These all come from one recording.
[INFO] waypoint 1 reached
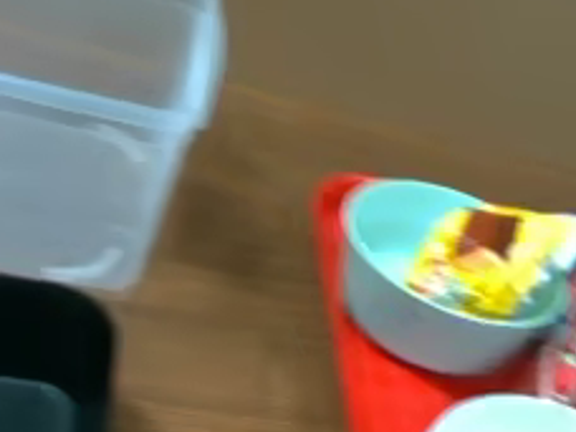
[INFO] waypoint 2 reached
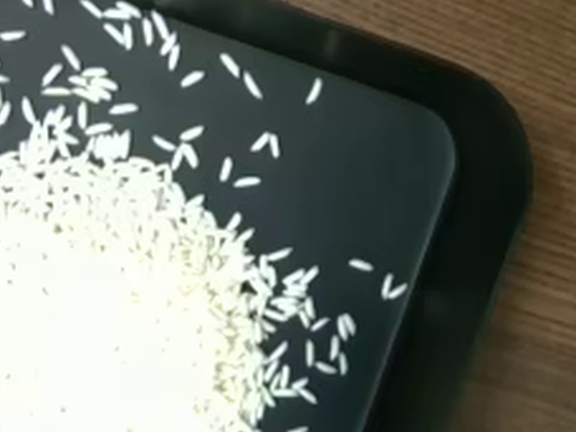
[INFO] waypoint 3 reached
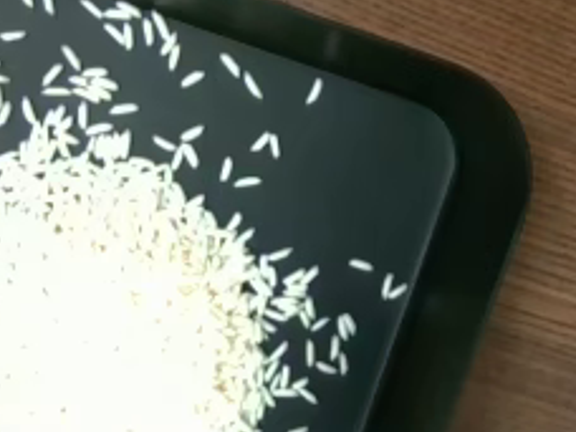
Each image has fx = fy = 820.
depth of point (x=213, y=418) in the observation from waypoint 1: 338 millimetres.
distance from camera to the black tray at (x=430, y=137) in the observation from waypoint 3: 209 millimetres.
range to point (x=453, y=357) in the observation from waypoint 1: 378 millimetres.
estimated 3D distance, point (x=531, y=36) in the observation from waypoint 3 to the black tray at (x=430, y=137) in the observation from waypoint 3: 37 millimetres.
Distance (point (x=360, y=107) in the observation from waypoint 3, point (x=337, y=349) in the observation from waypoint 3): 65 millimetres.
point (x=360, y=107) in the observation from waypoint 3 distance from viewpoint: 208 millimetres.
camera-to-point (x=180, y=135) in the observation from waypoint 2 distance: 211 millimetres.
